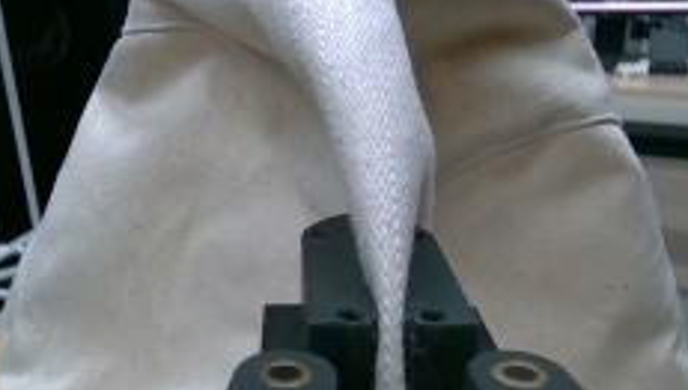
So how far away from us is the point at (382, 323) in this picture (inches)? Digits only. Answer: 3.3
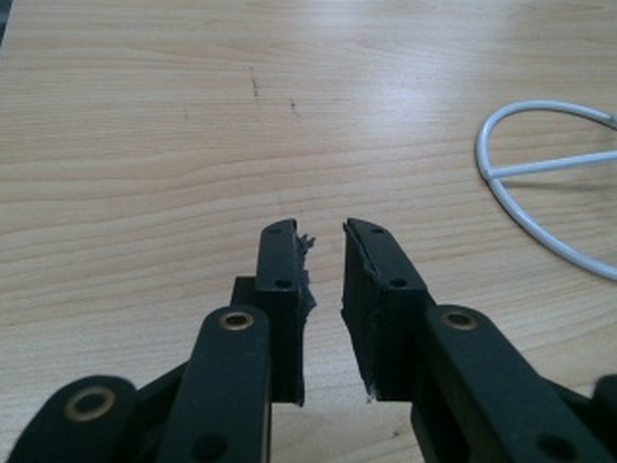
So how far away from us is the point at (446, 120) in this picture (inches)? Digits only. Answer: 10.5
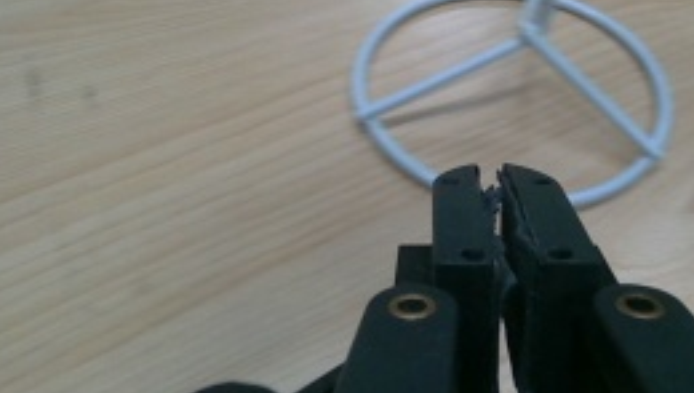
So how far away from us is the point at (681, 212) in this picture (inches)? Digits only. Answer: 7.9
